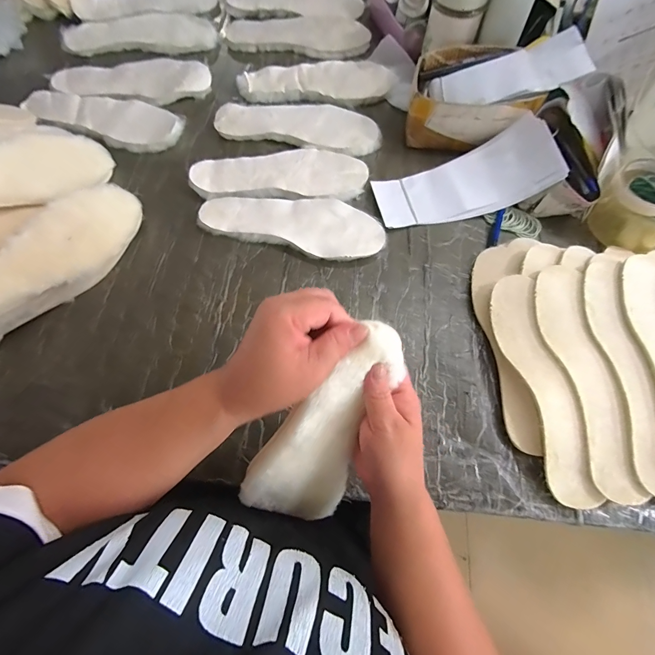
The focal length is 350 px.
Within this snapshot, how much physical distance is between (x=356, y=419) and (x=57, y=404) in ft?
1.285

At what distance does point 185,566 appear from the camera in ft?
0.720

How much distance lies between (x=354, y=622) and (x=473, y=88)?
0.667 metres

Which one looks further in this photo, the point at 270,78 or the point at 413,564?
the point at 270,78

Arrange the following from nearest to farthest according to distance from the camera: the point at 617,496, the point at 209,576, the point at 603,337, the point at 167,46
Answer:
the point at 209,576
the point at 617,496
the point at 603,337
the point at 167,46

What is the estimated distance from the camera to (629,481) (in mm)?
361

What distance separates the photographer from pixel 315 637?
21.3 centimetres

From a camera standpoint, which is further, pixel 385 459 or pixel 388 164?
pixel 388 164

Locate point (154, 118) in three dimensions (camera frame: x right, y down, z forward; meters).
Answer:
(-0.285, -0.344, 0.573)

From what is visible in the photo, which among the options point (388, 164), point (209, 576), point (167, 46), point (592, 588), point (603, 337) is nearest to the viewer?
point (209, 576)

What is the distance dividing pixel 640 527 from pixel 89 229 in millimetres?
740

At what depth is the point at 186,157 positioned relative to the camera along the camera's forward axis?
1.912ft

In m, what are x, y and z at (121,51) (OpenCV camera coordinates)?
(-0.392, -0.524, 0.661)

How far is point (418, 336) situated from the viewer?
464mm

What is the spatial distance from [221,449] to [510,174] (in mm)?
550

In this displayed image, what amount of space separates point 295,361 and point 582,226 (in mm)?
525

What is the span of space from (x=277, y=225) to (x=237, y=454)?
1.051ft

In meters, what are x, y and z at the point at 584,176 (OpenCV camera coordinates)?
(0.358, -0.210, 0.485)

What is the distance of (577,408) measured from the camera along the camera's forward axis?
0.383 m

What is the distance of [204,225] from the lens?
0.519m

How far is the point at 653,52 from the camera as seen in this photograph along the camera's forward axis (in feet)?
1.582

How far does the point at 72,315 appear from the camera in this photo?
0.476 metres

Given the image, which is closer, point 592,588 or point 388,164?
point 388,164
